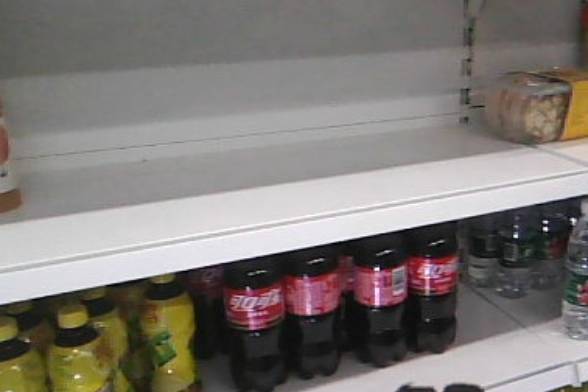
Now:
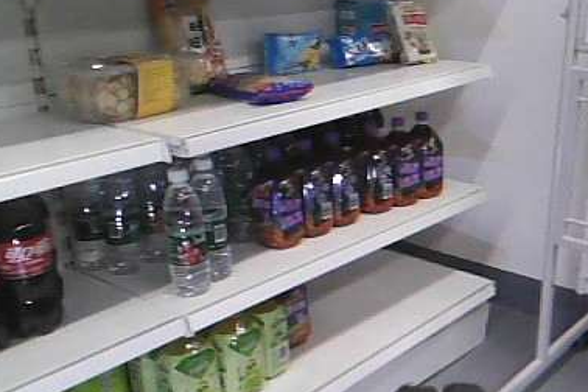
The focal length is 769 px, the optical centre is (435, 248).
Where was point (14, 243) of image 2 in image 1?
[427, 258]
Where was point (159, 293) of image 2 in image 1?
[546, 328]
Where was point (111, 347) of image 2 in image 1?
[502, 383]
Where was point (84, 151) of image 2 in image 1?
[515, 176]
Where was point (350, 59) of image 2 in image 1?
out of view
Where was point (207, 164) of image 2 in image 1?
out of view
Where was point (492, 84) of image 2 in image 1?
out of view
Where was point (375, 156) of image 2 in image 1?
out of view
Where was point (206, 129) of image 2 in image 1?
out of view
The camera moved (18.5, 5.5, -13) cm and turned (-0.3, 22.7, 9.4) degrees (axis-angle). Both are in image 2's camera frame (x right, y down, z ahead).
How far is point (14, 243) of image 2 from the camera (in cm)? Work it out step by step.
In image 1: (427, 258)
Lens distortion: too large to triangulate
Estimated depth ~ 112.9 cm
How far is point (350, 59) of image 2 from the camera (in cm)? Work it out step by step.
In image 1: out of view, so can't triangulate
Estimated depth ~ 176.1 cm
